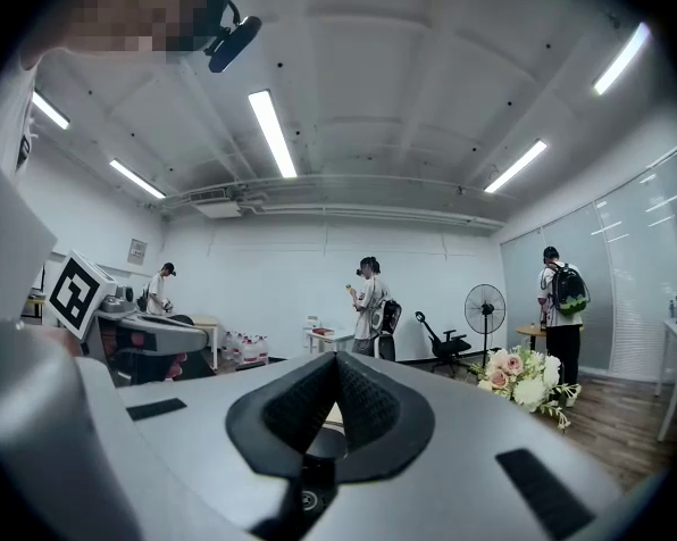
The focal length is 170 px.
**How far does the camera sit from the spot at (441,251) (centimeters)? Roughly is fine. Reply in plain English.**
From the lens, the spot at (441,251) is about 324cm away.

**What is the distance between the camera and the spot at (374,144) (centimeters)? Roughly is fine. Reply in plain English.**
The spot at (374,144) lies at roughly 247cm from the camera.

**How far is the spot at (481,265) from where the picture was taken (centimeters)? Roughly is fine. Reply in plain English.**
The spot at (481,265) is at a depth of 313cm.

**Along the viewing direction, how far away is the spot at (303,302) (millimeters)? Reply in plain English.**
The camera sees the spot at (303,302) at a depth of 3044mm.

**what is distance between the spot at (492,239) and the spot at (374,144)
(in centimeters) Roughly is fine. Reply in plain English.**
The spot at (374,144) lies at a distance from the spot at (492,239) of about 342cm.

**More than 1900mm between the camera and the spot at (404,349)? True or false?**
true

